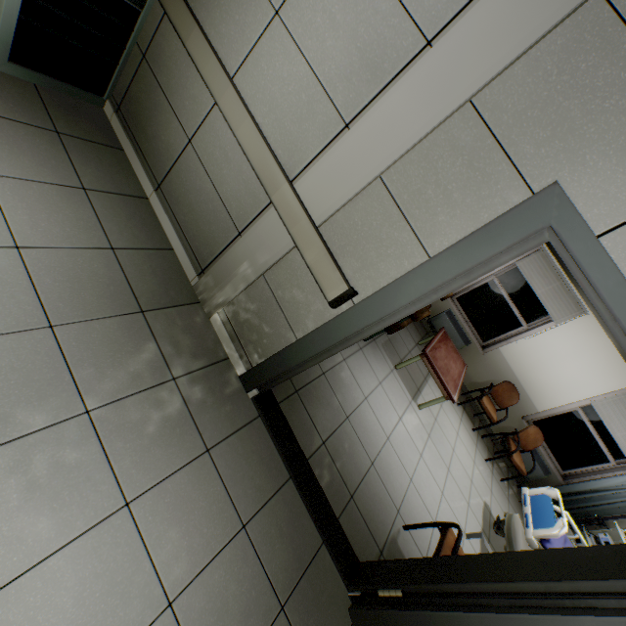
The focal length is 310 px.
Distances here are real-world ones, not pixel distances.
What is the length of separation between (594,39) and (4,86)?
335 cm

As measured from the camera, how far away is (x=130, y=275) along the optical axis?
2154 millimetres

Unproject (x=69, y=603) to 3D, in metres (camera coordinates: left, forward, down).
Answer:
(0.98, 1.26, 1.17)

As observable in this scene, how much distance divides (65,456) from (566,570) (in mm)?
2486

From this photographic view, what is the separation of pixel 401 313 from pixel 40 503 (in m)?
1.87

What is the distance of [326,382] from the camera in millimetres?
3184

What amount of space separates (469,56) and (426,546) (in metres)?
3.88

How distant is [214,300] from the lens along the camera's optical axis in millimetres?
2404

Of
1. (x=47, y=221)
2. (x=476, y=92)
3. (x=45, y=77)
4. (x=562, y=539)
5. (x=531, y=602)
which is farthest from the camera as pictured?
(x=562, y=539)

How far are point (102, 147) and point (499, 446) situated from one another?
761 cm

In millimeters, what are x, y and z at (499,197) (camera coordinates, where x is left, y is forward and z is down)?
(-833, 1399, -518)

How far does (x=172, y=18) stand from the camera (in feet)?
7.00

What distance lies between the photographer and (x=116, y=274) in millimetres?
2084

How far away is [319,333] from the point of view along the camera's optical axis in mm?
1972

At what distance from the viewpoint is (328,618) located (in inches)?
79.1

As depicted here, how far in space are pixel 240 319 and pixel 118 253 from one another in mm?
937

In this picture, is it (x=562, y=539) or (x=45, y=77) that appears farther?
(x=562, y=539)

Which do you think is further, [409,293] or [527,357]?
[527,357]

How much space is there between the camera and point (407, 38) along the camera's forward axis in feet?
4.84

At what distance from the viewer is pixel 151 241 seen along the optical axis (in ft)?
7.95

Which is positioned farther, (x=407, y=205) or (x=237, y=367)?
(x=237, y=367)

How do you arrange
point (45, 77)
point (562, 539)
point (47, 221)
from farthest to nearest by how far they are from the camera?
point (562, 539) > point (45, 77) > point (47, 221)

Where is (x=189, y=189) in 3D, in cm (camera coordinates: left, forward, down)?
(94, 238, -94)
